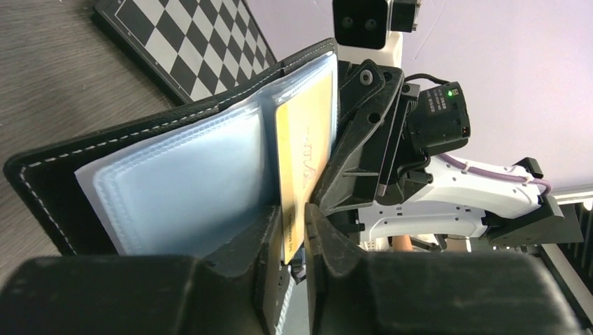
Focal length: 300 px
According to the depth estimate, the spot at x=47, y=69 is 22.8 cm from the camera.
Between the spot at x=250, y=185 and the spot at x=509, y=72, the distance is 72.1 cm.
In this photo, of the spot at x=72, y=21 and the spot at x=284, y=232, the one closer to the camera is the spot at x=284, y=232.
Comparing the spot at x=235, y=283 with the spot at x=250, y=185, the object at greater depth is the spot at x=250, y=185.
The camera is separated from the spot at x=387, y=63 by 24.2 cm.
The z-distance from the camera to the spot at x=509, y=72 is 63.0 cm.
